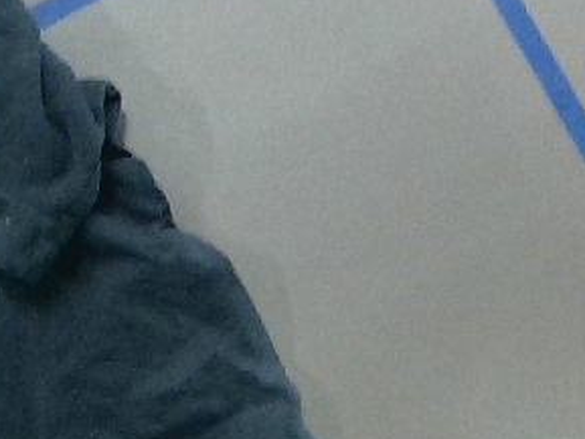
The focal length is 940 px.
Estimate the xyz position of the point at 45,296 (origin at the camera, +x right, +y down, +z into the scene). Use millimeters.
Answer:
(-92, 29, 343)

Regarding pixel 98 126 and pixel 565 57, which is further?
pixel 565 57

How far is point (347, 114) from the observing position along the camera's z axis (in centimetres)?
35.8

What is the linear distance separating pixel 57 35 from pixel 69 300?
0.336ft

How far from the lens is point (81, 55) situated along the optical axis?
356mm

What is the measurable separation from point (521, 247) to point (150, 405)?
0.149 meters

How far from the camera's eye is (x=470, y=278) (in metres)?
0.353

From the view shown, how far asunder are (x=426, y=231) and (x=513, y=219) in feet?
0.107

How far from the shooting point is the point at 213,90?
1.171ft

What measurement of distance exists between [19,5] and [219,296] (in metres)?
0.129

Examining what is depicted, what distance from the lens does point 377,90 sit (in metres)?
0.359

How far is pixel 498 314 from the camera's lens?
0.352m

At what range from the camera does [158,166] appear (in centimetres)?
35.4

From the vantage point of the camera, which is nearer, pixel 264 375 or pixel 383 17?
pixel 264 375

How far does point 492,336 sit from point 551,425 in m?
0.038

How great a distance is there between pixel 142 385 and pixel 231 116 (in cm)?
10.6

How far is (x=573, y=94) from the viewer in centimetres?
36.0

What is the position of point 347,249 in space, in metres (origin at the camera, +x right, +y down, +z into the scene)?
(0.020, 0.011, 0.353)

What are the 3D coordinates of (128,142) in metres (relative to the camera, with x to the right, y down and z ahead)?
(-0.063, -0.029, 0.354)

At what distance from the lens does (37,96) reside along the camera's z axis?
0.334 m
